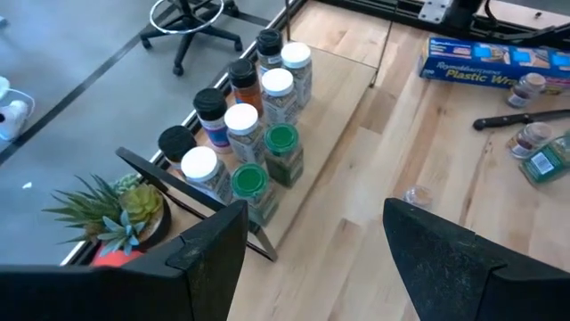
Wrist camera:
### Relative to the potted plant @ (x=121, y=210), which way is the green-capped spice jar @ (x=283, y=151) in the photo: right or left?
Right

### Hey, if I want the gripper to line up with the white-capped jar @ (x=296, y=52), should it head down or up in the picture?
Up

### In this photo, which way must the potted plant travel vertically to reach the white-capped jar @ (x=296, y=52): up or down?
Up

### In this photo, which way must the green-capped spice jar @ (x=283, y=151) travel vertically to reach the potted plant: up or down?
Down

